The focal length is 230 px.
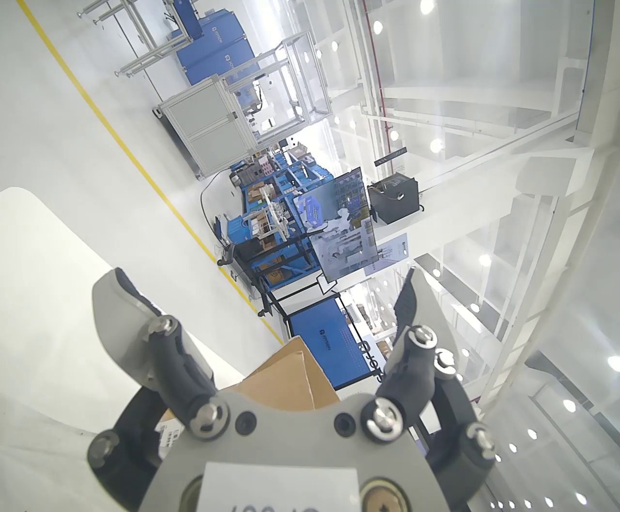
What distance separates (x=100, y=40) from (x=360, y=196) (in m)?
2.769

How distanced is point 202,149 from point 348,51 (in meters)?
4.629

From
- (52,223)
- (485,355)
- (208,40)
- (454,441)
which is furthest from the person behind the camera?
(485,355)

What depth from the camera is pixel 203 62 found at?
12.372ft

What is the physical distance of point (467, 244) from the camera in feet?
15.280

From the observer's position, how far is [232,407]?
0.227 ft

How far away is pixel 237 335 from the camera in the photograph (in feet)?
7.575

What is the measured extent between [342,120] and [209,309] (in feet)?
20.925

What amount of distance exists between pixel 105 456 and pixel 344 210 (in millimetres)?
2454

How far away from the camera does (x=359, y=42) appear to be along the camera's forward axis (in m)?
4.654

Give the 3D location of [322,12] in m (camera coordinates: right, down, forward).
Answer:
(0.549, -5.466, 4.784)

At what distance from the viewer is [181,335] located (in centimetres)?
9.0

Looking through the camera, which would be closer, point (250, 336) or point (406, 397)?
point (406, 397)

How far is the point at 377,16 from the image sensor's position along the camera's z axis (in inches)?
157.52

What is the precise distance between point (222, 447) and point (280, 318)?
3823 millimetres

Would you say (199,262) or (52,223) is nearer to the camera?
(52,223)

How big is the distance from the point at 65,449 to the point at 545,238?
15.253 ft

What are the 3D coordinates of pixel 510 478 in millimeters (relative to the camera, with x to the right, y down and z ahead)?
(5094, 5248, 4781)

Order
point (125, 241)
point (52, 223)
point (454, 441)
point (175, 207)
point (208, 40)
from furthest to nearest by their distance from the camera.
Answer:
point (208, 40), point (175, 207), point (125, 241), point (52, 223), point (454, 441)

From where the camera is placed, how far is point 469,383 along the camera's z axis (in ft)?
18.462

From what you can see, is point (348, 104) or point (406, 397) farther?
point (348, 104)

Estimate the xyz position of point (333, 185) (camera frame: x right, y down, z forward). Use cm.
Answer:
(34.4, -69.9, 222.0)

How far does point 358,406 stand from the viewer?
6.8 centimetres
